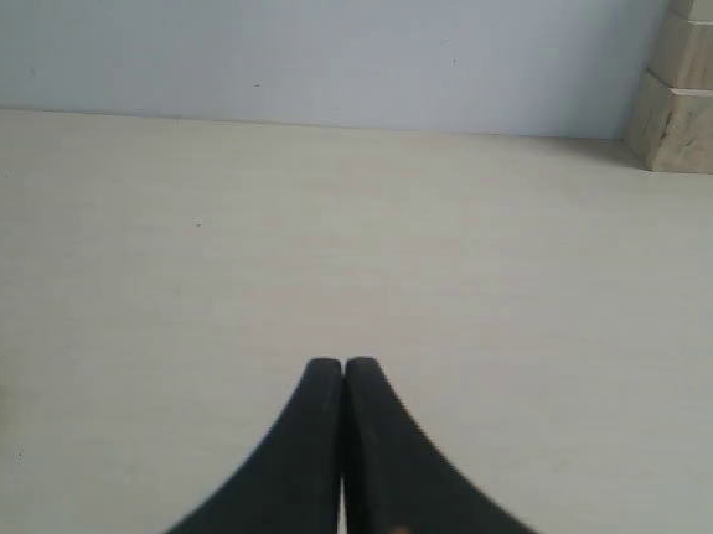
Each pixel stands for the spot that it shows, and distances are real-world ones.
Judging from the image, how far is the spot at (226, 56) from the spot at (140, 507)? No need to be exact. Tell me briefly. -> They're about 0.45 m apart.
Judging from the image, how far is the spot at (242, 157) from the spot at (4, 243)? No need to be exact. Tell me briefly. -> They're about 0.22 m apart.
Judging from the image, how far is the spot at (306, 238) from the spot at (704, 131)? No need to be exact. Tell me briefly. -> They're about 0.37 m apart.
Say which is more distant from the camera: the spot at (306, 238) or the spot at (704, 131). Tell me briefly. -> The spot at (704, 131), it's more distant.
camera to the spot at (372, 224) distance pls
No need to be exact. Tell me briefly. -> I'd say 0.49 m.
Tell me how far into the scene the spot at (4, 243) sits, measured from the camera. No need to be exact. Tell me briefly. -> Roughly 0.45 m from the viewpoint.
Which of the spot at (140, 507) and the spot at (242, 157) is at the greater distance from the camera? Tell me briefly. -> The spot at (242, 157), by depth.
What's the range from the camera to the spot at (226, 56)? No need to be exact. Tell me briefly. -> Approximately 0.60 m.
